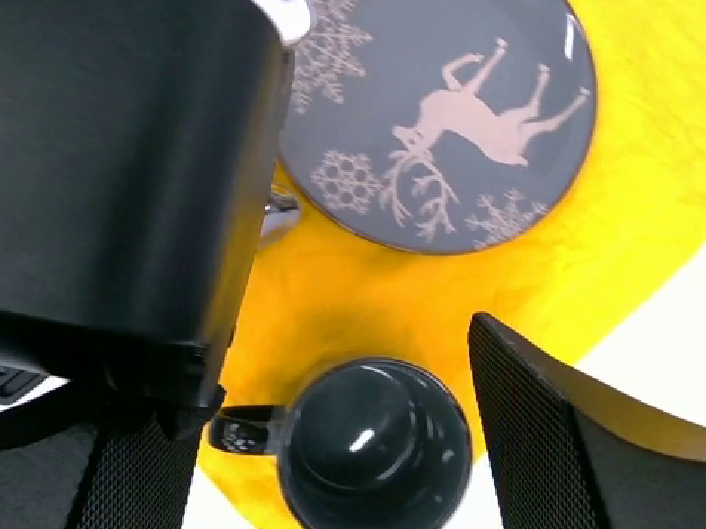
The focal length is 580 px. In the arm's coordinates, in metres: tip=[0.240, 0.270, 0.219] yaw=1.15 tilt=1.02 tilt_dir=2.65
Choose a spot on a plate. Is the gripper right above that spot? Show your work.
Plate: at (439, 128)
Spot straight below the gripper: (306, 331)
Error right in the image ≈ 0.082 m
Error up in the image ≈ 0.128 m
Image right, in the arm's axes = (cos(yaw), sin(yaw)) = (cos(1.15), sin(1.15)) = (0.408, 0.913)
Image up, in the arm's axes = (-sin(yaw), cos(yaw)) = (-0.913, 0.408)
Move = error right * image right + error up * image up = 0.082 * (0.408, 0.913) + 0.128 * (-0.913, 0.408) = (-0.083, 0.127) m
Target = tip + move = (0.240, 0.270) + (-0.083, 0.127) = (0.157, 0.397) m
Length of the move = sqrt((-0.083)^2 + 0.127^2) = 0.152 m
Lined up (within 0.02 m)? 0.152 >= 0.02, so no
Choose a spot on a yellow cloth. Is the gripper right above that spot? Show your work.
Yellow cloth: at (696, 0)
Spot straight below the gripper: (306, 331)
Error right in the image ≈ 0.270 m
Error up in the image ≈ 0.233 m
Image right, in the arm's axes = (cos(yaw), sin(yaw)) = (cos(1.15), sin(1.15)) = (0.408, 0.913)
Image up, in the arm's axes = (-sin(yaw), cos(yaw)) = (-0.913, 0.408)
Move = error right * image right + error up * image up = 0.270 * (0.408, 0.913) + 0.233 * (-0.913, 0.408) = (-0.103, 0.342) m
Target = tip + move = (0.240, 0.270) + (-0.103, 0.342) = (0.137, 0.612) m
Length of the move = sqrt((-0.103)^2 + 0.342^2) = 0.357 m
Lined up (within 0.02 m)? 0.357 >= 0.02, so no
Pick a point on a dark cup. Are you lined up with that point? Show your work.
Dark cup: at (370, 446)
Spot straight below the gripper: (306, 331)
Error right in the image ≈ 0.039 m
Error up in the image ≈ -0.067 m
Image right, in the arm's axes = (cos(yaw), sin(yaw)) = (cos(1.15), sin(1.15)) = (0.408, 0.913)
Image up, in the arm's axes = (-sin(yaw), cos(yaw)) = (-0.913, 0.408)
Move = error right * image right + error up * image up = 0.039 * (0.408, 0.913) + (-0.067) * (-0.913, 0.408) = (0.077, 0.008) m
Target = tip + move = (0.240, 0.270) + (0.077, 0.008) = (0.317, 0.278) m
Length of the move = sqrt(0.077^2 + 0.008^2) = 0.077 m
Lined up (within 0.02 m)? 0.077 >= 0.02, so no
